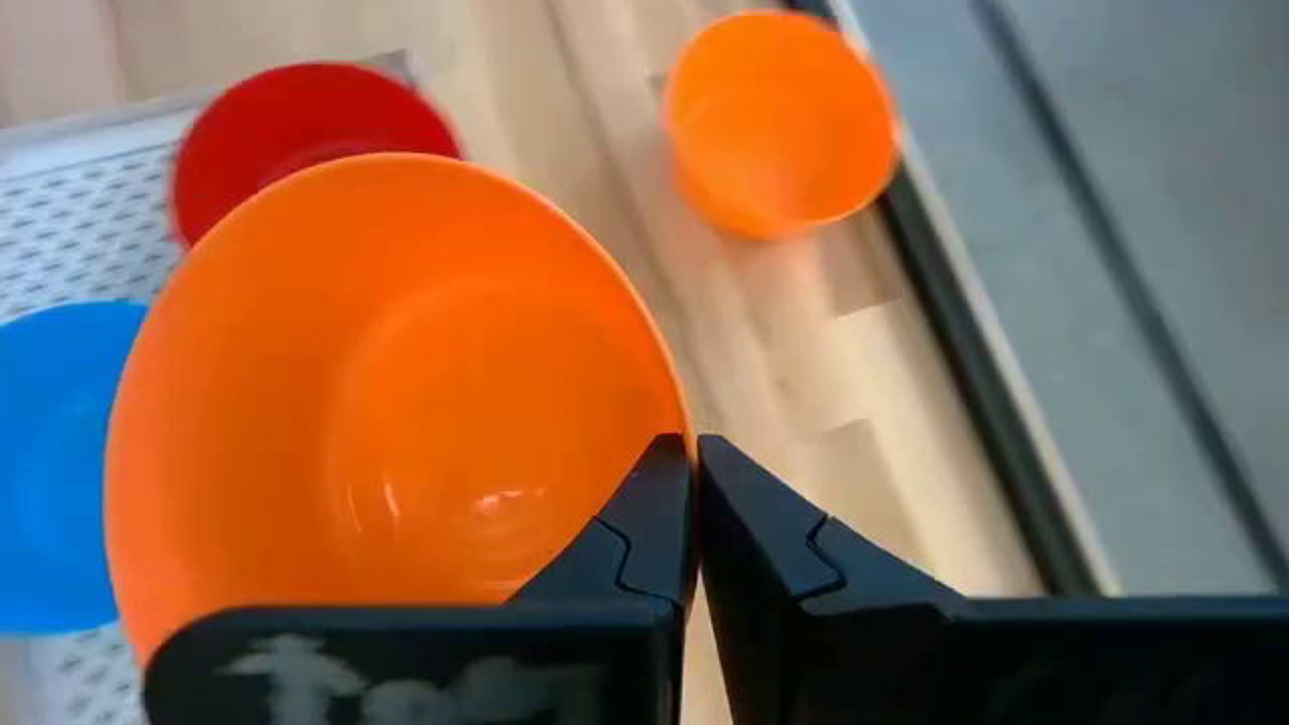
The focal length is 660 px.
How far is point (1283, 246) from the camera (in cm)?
155.4
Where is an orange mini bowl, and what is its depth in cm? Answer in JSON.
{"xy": [399, 391], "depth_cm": 16.1}
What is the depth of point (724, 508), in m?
0.08
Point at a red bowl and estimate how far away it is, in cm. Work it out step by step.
Location: (307, 113)
Opposite edges: (173, 177), (418, 96)
Size in pixels = √((418 - 173)² + (177 - 96)²) = 258 px
True size ≈ 10.5 cm
Depth = focal length · true size / size in pixels = 660 · 10.5 / 258 = 26.9 cm
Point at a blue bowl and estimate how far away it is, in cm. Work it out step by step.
Location: (65, 345)
Opposite edges: (72, 305), (72, 629)
Size in pixels = 629 - 305 = 324 px
True size ≈ 11.6 cm
Depth = focal length · true size / size in pixels = 660 · 11.6 / 324 = 23.6 cm
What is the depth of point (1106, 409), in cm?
137.1
